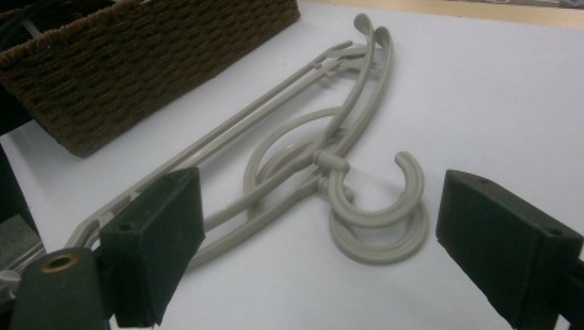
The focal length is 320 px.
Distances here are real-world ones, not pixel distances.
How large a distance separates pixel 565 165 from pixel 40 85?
442mm

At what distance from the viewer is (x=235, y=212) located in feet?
0.74

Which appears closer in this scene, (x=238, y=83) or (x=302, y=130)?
(x=302, y=130)

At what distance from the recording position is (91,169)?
0.33 metres

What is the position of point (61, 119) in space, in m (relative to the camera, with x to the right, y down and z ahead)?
(-0.237, -0.047, 0.322)

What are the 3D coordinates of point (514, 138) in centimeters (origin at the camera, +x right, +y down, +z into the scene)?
(16.8, -2.0, 23.8)

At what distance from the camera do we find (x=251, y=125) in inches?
12.41

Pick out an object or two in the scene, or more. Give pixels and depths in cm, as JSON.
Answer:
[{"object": "basket", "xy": [143, 54], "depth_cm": 35.1}, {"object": "hooks", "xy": [379, 214], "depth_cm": 20.2}]

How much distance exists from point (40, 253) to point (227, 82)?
40.51 inches

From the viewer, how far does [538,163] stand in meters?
0.22

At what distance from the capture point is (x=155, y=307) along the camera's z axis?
0.07 meters

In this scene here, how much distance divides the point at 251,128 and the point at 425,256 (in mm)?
201

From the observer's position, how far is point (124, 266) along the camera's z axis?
67mm

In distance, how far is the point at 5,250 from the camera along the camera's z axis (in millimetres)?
1054

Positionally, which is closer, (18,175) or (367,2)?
(18,175)

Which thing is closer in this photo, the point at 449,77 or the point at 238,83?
the point at 449,77

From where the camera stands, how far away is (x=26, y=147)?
392 millimetres

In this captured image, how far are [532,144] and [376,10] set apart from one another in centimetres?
30.7
